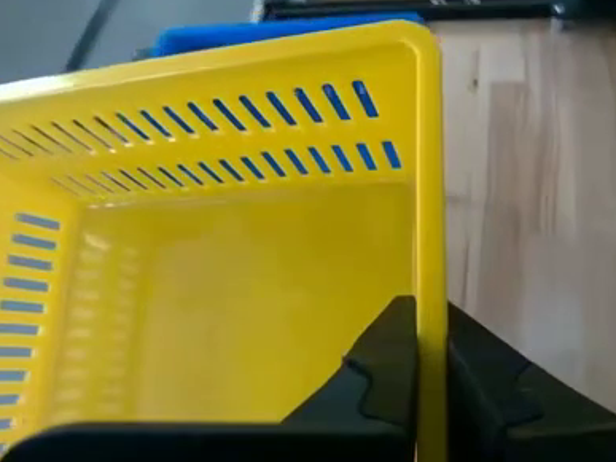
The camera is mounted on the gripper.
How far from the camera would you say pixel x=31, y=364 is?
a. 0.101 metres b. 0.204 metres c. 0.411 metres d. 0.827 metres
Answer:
b
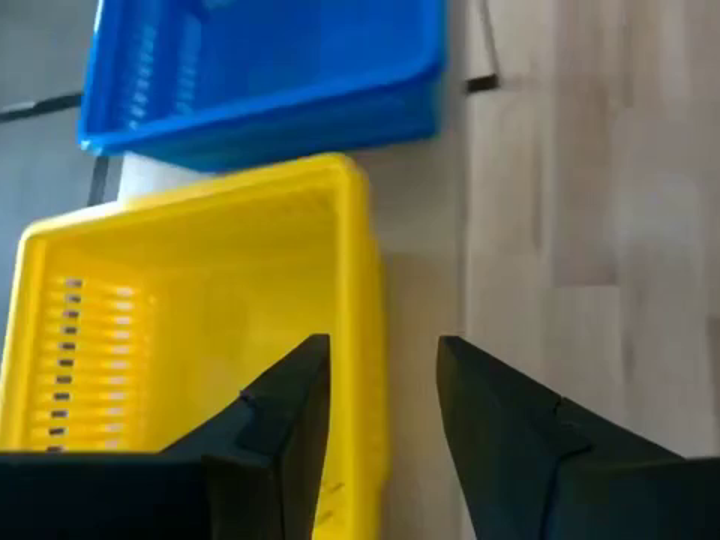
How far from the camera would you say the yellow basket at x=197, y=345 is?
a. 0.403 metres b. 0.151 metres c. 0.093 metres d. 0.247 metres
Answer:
d
